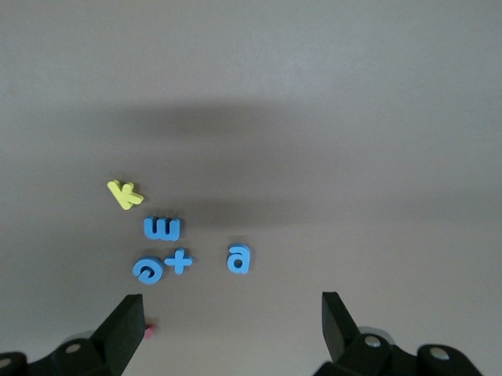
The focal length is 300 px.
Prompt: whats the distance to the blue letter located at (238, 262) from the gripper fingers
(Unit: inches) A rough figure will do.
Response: 7 inches.

